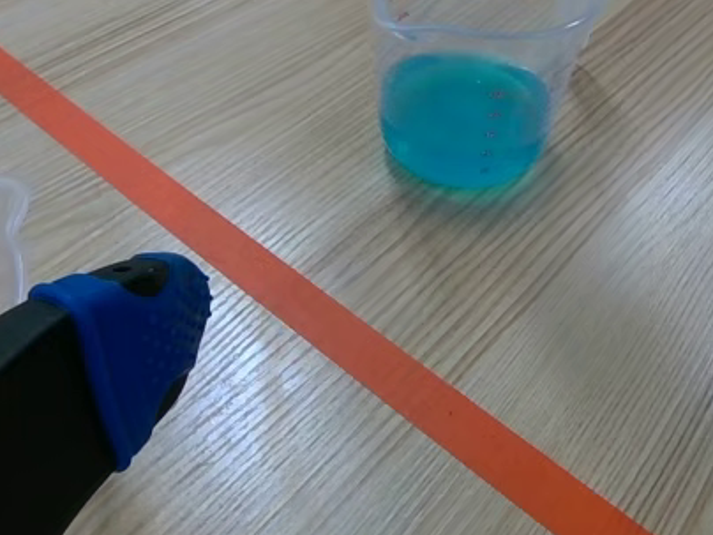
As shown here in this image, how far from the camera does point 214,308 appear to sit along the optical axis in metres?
0.266

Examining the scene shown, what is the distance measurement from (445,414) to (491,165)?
10.8 cm

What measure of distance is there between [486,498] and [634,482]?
4.9 centimetres

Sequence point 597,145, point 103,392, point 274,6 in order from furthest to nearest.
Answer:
point 274,6
point 597,145
point 103,392

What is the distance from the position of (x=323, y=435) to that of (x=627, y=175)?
183mm

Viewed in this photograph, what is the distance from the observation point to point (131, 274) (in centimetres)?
9.9

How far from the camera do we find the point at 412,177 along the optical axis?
30.9 cm

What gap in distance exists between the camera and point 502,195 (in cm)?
30.1

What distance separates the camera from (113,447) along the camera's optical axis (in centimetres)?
10.0

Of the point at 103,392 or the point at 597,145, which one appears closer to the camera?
the point at 103,392

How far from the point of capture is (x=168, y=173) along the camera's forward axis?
0.312 metres

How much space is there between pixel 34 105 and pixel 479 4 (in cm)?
21.5

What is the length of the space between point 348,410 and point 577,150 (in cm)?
17.0

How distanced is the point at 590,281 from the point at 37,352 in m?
0.228

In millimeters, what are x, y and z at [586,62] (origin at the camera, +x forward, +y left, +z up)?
(364, -125, 112)

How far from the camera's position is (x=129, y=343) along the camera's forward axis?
3.78 inches

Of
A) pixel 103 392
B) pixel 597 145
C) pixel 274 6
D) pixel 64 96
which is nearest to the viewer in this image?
pixel 103 392

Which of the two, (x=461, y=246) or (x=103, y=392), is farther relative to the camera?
(x=461, y=246)

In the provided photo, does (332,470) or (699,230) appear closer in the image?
(332,470)

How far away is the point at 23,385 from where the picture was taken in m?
0.082

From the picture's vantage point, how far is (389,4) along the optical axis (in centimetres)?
29.3

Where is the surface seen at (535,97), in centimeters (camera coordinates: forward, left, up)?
(26.1, -6.9, 6.5)

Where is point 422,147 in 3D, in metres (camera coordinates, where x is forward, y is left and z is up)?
(0.286, -0.028, 0.050)
